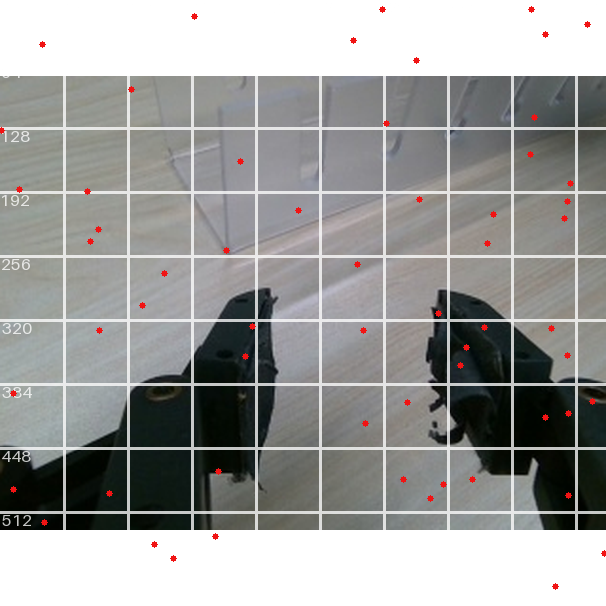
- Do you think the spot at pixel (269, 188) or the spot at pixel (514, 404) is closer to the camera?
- That would be the spot at pixel (514, 404).
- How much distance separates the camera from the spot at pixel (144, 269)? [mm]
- Close to 167 mm.
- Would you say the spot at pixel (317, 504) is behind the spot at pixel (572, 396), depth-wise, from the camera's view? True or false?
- true
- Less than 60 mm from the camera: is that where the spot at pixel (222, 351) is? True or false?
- false
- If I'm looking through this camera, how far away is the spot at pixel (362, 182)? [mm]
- I'd say 181 mm.
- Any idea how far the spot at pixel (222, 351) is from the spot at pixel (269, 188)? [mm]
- The distance is about 90 mm.
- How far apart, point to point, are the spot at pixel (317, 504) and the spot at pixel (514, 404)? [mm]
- approx 78 mm
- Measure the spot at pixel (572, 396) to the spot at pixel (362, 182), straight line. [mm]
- It's about 135 mm.
